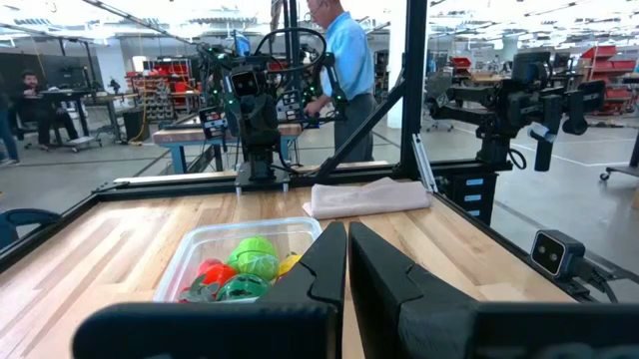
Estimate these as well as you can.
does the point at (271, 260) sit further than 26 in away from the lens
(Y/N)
N
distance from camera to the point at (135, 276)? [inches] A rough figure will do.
17
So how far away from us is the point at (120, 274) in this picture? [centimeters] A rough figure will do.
44
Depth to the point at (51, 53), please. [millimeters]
4140
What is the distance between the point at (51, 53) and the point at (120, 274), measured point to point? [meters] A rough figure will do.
5.23
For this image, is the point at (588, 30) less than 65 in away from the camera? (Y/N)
N
